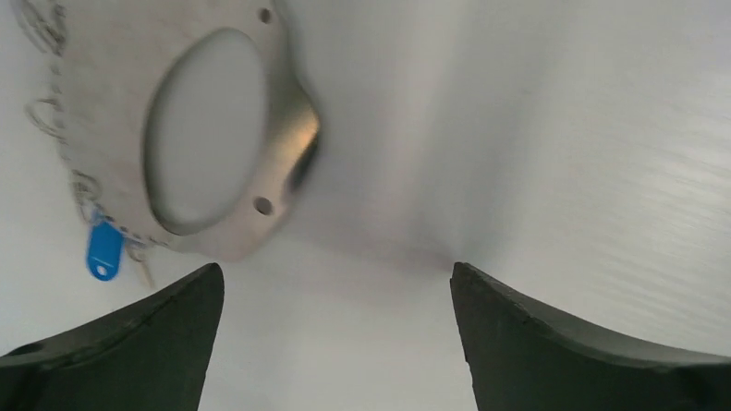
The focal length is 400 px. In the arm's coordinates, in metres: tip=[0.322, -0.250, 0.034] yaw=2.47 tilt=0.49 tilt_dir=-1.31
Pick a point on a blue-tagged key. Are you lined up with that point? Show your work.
Blue-tagged key: at (106, 239)
Where the gripper would land: (356, 240)
Gap right in the picture ≈ -0.146 m
Gap up in the picture ≈ -0.033 m
Picture right, in the arm's axes = (cos(yaw), sin(yaw)) = (cos(2.47), sin(2.47)) = (-0.783, 0.622)
Picture up, in the arm's axes = (-sin(yaw), cos(yaw)) = (-0.622, -0.783)
Move = gap right * picture right + gap up * picture up = -0.146 * (-0.783, 0.622) + (-0.033) * (-0.622, -0.783) = (0.135, -0.065) m
Goal = tip + move = (0.322, -0.250) + (0.135, -0.065) = (0.457, -0.315) m
Length of the move = sqrt(0.135^2 + (-0.065)^2) = 0.150 m
Lined up (within 0.02 m)? 0.150 >= 0.02, so no
